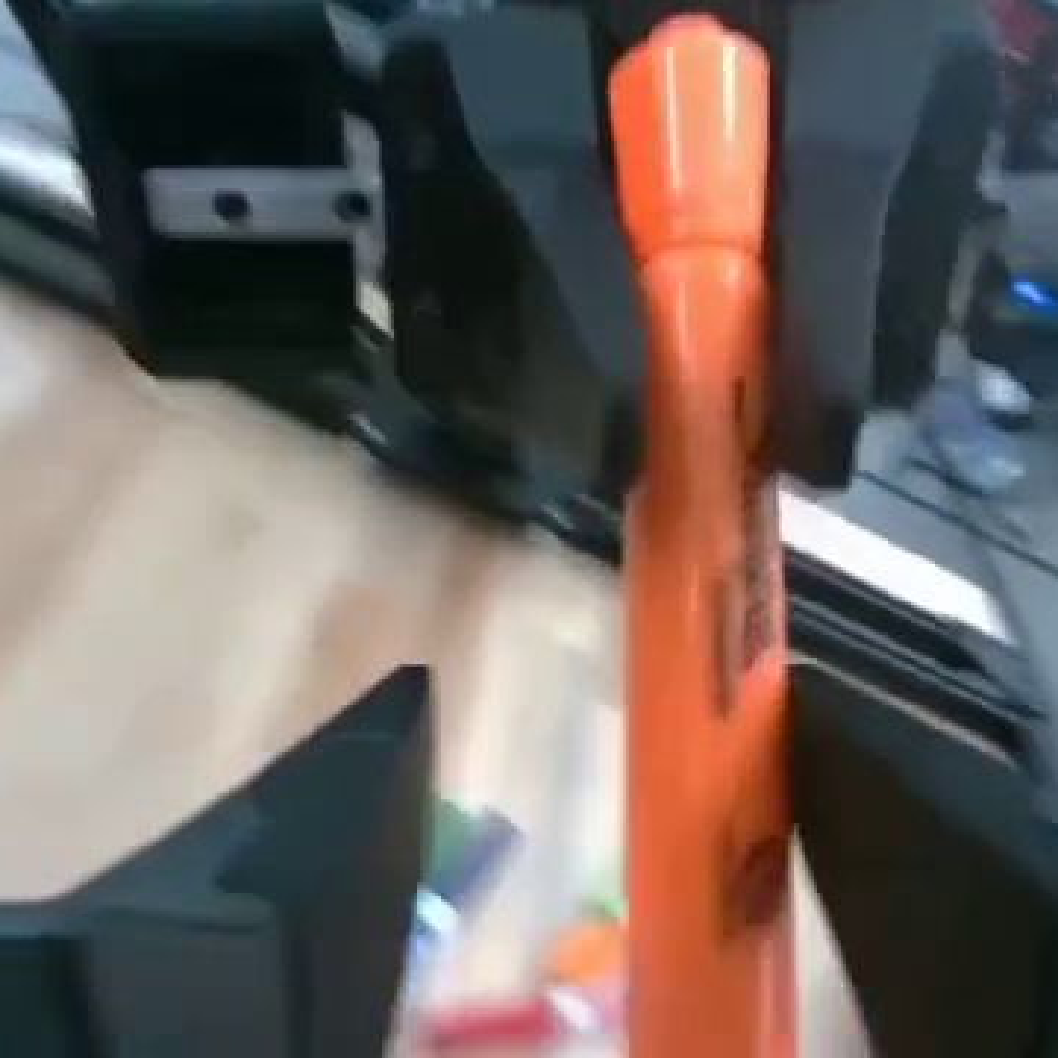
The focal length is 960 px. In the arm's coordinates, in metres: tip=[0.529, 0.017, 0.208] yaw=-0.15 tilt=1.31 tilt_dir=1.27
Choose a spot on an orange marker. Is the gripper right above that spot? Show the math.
Orange marker: pixel (692, 119)
Spot straight below the gripper: (606, 694)
Gap right in the image ≈ -0.016 m (measured parallel to the ground, though from here the point appears right of the landing spot)
Gap up in the image ≈ 0.039 m
Image right, in the arm's axes = (cos(yaw), sin(yaw)) = (cos(-0.15), sin(-0.15)) = (0.989, -0.149)
Image up, in the arm's axes = (-sin(yaw), cos(yaw)) = (0.149, 0.989)
Move = gap right × image right + gap up × image up = -0.016 × (0.989, -0.149) + 0.039 × (0.149, 0.989) = (-0.010, 0.041) m
Goal = tip + move = (0.529, 0.017) + (-0.010, 0.041) = (0.519, 0.058) m
Distance to move = √((-0.010)² + 0.041²) = 0.042 m
Lined up (within 0.02 m)? 0.042 ≥ 0.02, so no
